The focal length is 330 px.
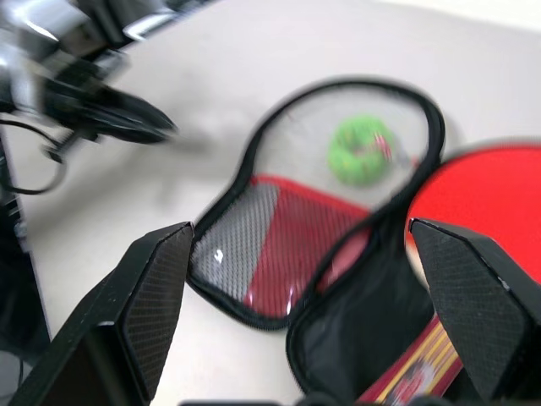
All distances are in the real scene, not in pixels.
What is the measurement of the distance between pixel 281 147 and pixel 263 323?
6.92 inches

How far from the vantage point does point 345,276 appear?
0.803ft

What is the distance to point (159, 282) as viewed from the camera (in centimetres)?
7.6

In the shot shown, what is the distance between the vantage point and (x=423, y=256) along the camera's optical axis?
10.0cm

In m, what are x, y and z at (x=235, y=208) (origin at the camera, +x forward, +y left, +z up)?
(0.312, 0.029, -0.005)

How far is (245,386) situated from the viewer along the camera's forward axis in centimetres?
22.5

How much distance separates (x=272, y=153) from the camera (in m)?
0.340

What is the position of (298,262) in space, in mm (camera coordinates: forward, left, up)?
(264, -26, -47)

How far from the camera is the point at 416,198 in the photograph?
262 millimetres

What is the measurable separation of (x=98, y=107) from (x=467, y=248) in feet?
0.941

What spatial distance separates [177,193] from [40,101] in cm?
14.0

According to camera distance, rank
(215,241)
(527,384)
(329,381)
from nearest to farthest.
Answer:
(527,384)
(329,381)
(215,241)

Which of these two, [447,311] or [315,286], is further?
[315,286]

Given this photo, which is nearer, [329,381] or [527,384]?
[527,384]

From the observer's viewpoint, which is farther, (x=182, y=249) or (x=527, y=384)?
(x=182, y=249)

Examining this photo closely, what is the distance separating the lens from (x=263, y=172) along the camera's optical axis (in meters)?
0.329

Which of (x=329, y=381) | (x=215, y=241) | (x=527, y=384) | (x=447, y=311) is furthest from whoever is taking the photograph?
(x=215, y=241)

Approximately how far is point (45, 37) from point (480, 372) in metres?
0.320

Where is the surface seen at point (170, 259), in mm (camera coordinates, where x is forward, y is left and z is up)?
(83, 24, -14)

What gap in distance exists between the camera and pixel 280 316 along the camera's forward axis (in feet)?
0.792

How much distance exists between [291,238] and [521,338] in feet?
0.718

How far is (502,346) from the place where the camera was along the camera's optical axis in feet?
0.217

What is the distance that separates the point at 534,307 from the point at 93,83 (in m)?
0.305
